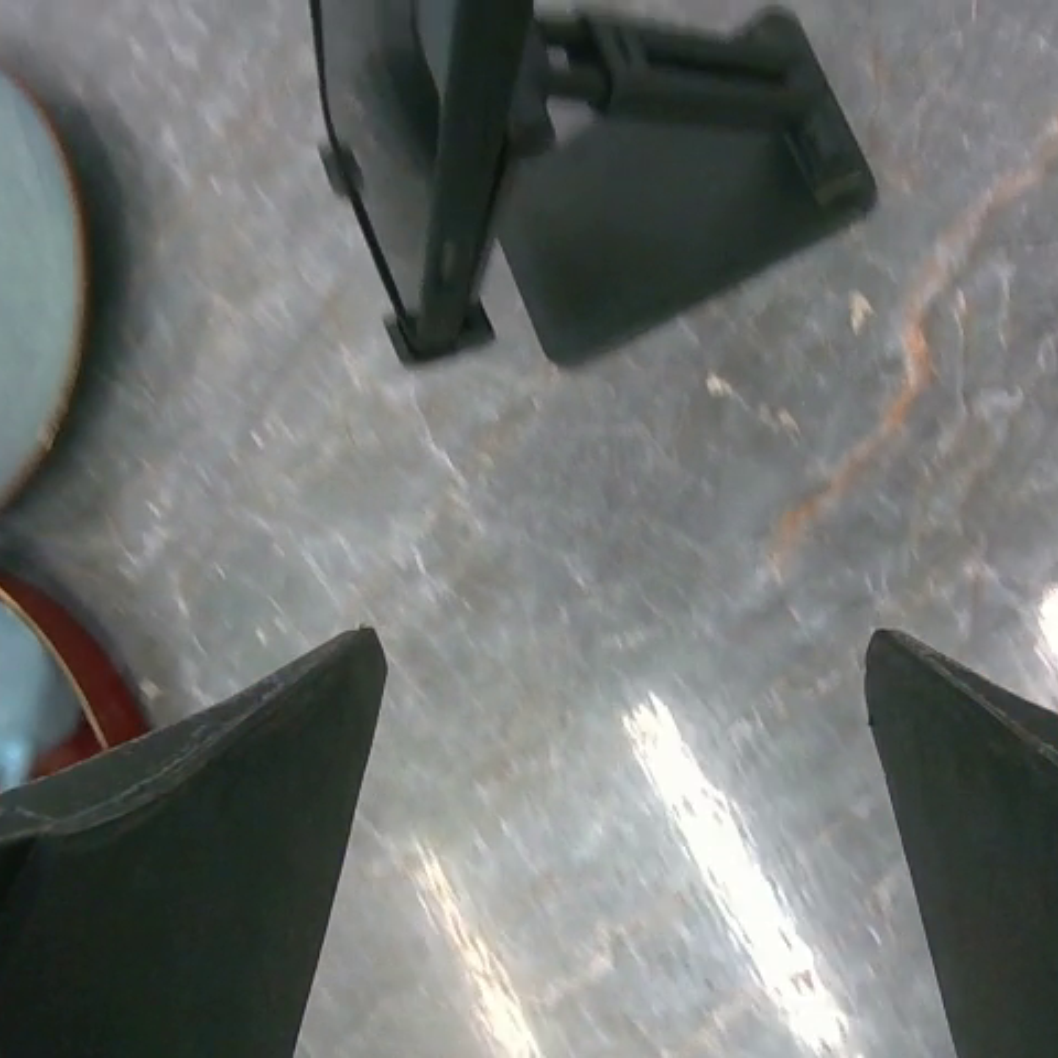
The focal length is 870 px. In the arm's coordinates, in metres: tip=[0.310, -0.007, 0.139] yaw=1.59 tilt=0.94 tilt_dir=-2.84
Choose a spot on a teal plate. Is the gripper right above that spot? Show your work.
Teal plate: at (7, 219)
Where the gripper would land: (773, 607)
Error right in the image ≈ -0.324 m
Error up in the image ≈ 0.162 m
Image right, in the arm's axes = (cos(yaw), sin(yaw)) = (cos(1.59), sin(1.59)) = (-0.019, 1.000)
Image up, in the arm's axes = (-sin(yaw), cos(yaw)) = (-1.000, -0.019)
Move = error right × image right + error up × image up = -0.324 × (-0.019, 1.000) + 0.162 × (-1.000, -0.019) = (-0.156, -0.327) m
Goal = tip + move = (0.310, -0.007) + (-0.156, -0.327) = (0.154, -0.334) m
Length of the move = √((-0.156)² + (-0.327)²) = 0.362 m
Lined up (within 0.02 m)? 0.362 ≥ 0.02, so no
